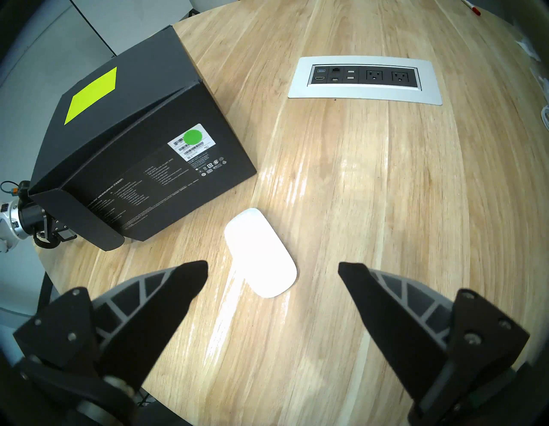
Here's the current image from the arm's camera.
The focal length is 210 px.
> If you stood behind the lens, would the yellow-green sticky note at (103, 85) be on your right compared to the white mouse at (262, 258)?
No.
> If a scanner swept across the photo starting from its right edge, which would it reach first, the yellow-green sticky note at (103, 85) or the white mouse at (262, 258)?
The white mouse.
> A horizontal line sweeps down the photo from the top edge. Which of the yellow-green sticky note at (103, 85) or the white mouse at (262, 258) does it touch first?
The yellow-green sticky note.
